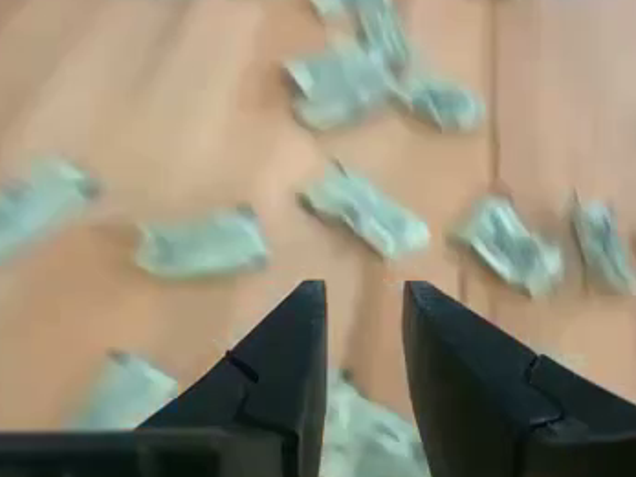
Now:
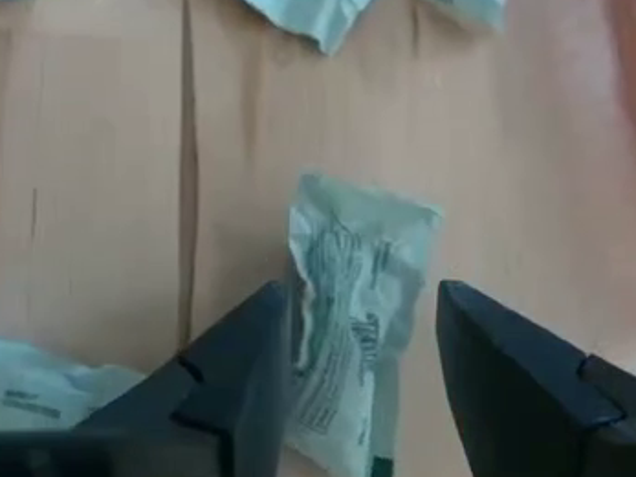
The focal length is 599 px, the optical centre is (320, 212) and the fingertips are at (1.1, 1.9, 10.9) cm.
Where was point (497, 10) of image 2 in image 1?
[635, 285]
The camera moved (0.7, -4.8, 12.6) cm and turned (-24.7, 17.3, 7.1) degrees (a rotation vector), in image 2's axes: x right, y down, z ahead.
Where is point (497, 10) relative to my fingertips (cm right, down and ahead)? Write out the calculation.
In image 1: (635, 285)
Lens distortion: small
Corrected for the turn = (635, 285) rotated by (24.7, -17.3, -7.1) degrees = (429, -3)
Disparity in x = 429 − 497 = -68 px
Pixels from centre = 429 − 320 = 109 px
Depth = (focal length × move right − pixels from centre × move ahead) / disparity = (599 × 0.7 − 109 × 12.6) / (-68) = (419.3 − 1373.4) / (-68) = -954.1 / (-68) = 14.0 cm
Right of the camera = (x − centre x) × depth / focal length = (497 − 320) × 14.0 / 599 = 4.1 cm
Down from the camera = (y − centre y) × depth / focal length = (10 − 212) × 14.0 / 599 = -4.7 cm
From the fingertips = (right, down, depth) − fingertips = (4.1, -4.7, 14.0) − (1.1, 1.9, 10.9) = (3.0, -6.6, 3.1) cm
Would closing now pinch that exact spot? no
